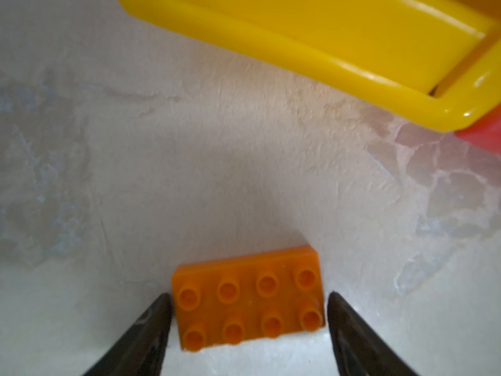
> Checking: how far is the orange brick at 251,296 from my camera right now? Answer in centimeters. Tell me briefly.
The range from the camera to the orange brick at 251,296 is 8.9 centimeters.
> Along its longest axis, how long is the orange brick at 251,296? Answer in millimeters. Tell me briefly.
The longest measurement of the orange brick at 251,296 is around 63 millimeters.
